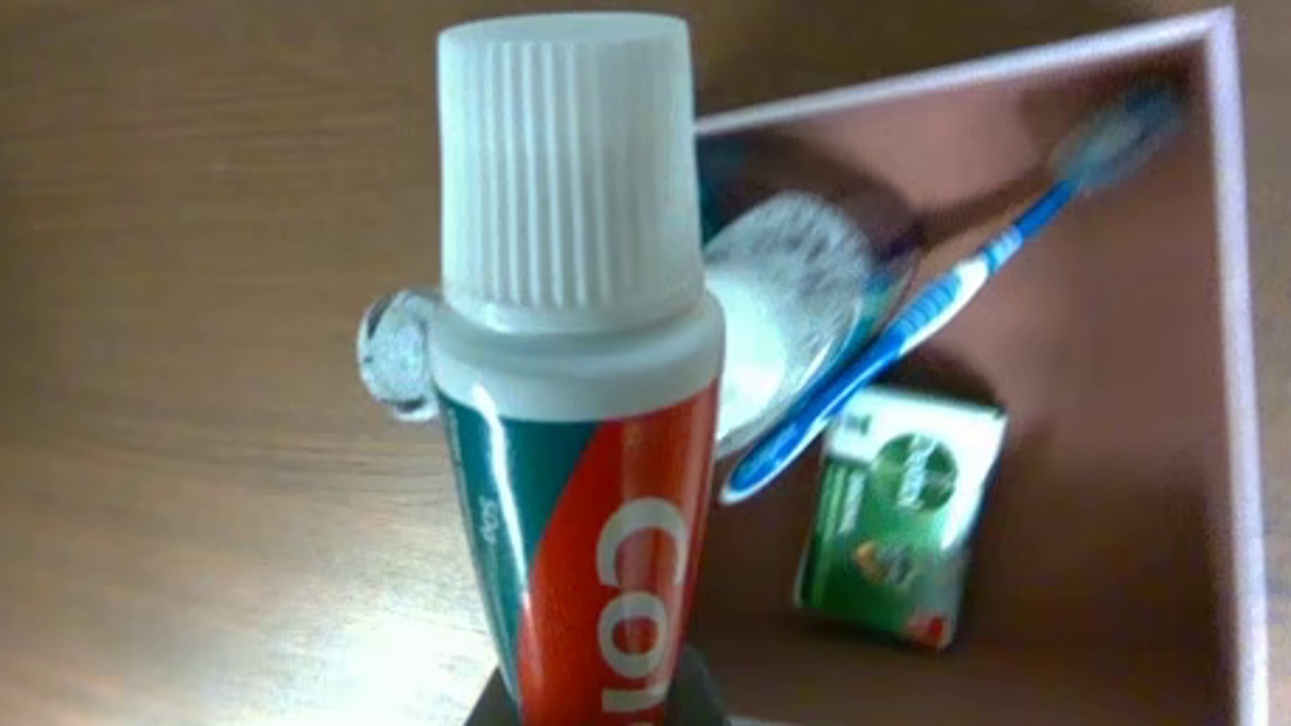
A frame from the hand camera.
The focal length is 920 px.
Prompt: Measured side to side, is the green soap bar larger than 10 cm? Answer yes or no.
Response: no

